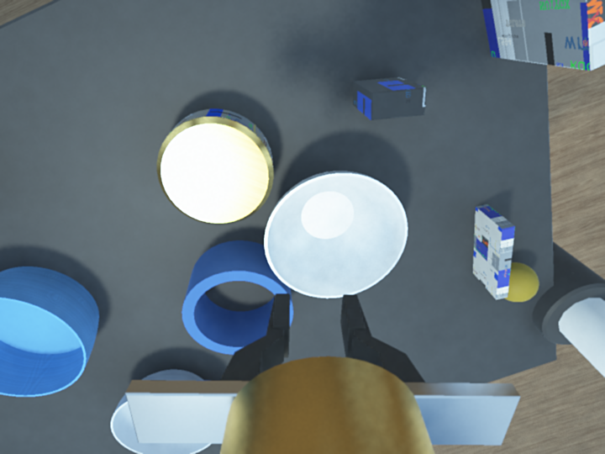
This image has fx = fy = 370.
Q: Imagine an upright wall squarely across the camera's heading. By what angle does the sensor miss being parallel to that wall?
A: about 60°
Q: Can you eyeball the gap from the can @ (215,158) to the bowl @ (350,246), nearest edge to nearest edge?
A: about 0.01 m
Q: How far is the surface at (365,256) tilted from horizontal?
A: about 52°
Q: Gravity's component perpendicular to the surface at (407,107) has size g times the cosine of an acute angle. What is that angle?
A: about 0°
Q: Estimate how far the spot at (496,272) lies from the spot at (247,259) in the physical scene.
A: about 0.23 m
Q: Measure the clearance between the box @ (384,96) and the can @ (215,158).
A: about 0.07 m
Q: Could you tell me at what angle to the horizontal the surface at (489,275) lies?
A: about 90°
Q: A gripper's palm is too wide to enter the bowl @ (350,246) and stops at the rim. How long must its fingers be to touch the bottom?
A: about 0.04 m
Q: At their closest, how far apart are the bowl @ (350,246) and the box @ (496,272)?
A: about 0.08 m
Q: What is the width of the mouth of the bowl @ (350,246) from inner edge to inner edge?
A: about 0.11 m
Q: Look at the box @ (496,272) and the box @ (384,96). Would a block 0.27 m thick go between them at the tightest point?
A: no
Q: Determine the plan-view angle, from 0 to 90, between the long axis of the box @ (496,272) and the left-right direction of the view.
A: about 79°
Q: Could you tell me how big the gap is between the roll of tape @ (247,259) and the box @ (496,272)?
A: about 0.19 m
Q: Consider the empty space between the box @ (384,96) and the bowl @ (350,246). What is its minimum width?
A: about 0.04 m
